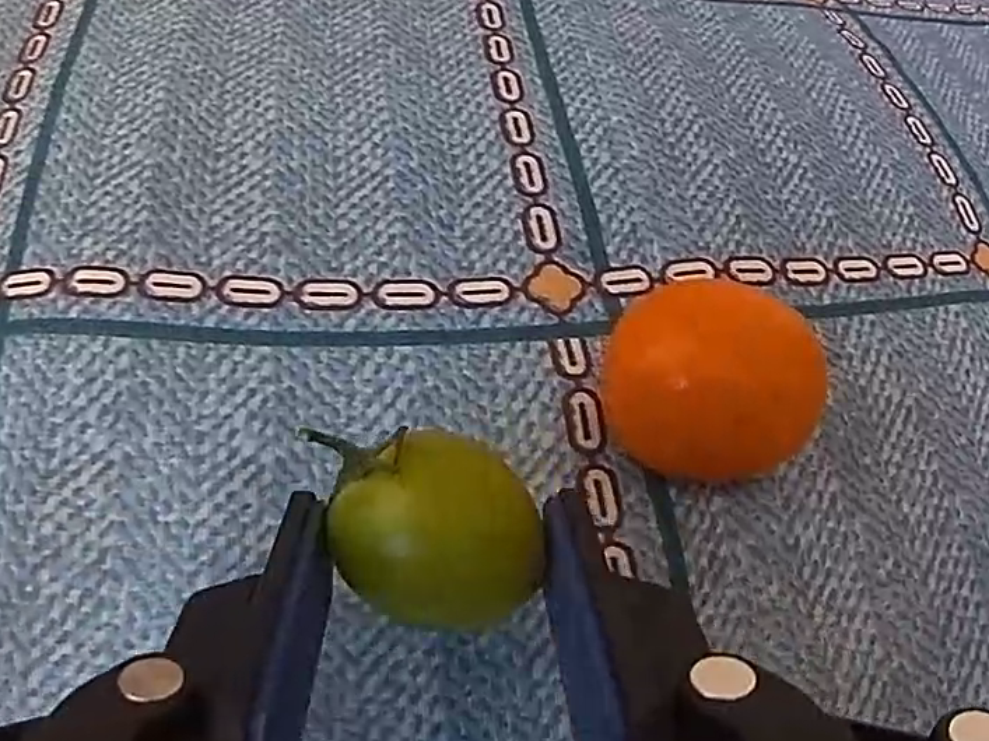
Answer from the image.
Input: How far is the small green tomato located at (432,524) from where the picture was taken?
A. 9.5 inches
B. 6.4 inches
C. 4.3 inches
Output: C
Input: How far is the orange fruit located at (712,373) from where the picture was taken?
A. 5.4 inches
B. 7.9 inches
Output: A
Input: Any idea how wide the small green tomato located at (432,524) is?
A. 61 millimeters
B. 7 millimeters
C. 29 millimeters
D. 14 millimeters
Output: C
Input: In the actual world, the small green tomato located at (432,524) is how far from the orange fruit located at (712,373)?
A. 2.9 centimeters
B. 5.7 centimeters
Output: B
